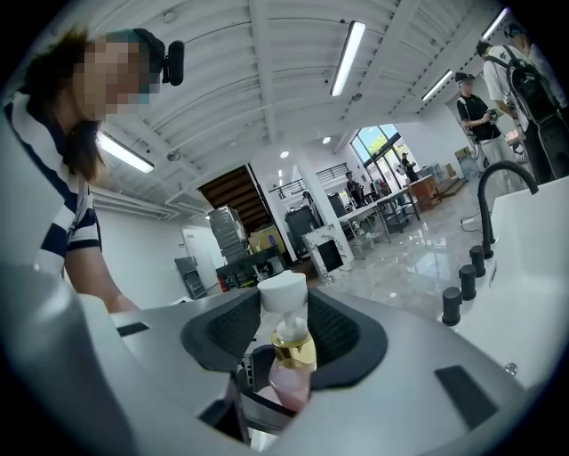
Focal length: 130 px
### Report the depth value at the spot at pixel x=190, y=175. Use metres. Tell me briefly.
Roughly 2.40 m.

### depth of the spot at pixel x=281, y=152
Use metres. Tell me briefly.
2.58 m from the camera.

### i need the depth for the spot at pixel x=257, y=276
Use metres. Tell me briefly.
About 2.16 m from the camera.

